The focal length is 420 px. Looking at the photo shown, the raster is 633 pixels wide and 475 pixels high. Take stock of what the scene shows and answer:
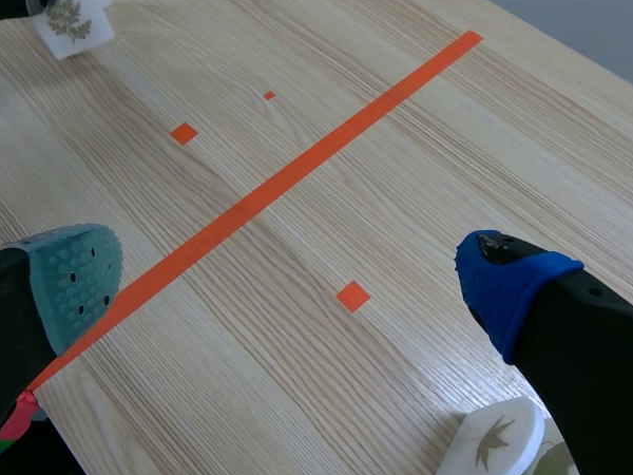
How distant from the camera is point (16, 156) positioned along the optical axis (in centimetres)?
37.2

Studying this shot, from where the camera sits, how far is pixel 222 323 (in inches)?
12.41

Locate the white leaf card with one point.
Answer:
(72, 16)

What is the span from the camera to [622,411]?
0.217 feet

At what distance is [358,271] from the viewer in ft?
1.108

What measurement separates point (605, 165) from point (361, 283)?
275 mm

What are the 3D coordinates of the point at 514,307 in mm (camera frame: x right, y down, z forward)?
(44, 16, 90)

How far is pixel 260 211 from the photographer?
0.357 metres

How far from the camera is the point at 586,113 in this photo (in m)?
0.419

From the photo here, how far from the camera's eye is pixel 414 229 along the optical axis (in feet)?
1.168

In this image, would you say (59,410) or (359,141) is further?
(359,141)

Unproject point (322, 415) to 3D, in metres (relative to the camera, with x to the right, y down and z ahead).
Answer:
(0.004, 0.125, 0.291)

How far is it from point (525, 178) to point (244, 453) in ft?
1.096

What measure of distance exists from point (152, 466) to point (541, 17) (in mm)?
1049

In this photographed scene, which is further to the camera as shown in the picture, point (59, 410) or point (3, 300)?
point (59, 410)

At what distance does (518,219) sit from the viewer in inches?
14.30

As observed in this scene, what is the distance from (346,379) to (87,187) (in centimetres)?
27.3

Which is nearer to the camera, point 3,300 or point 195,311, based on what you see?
point 3,300
